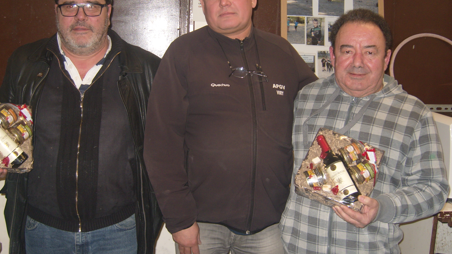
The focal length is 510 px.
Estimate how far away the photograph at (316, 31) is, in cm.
249.0
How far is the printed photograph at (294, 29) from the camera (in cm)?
248.5
